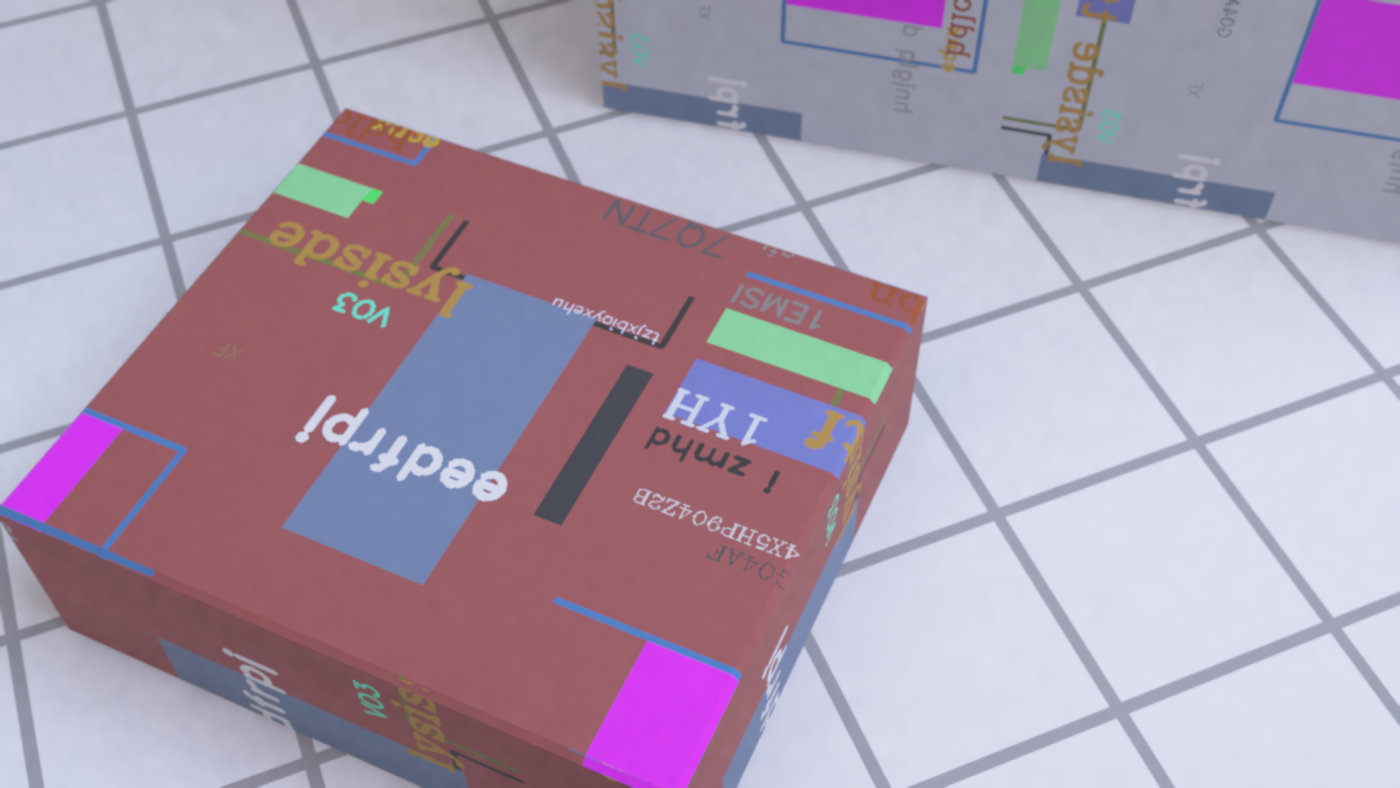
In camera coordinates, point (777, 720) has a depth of 192mm.
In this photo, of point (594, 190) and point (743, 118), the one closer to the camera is point (594, 190).
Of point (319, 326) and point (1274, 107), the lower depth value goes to point (319, 326).
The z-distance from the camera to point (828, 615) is 201mm.
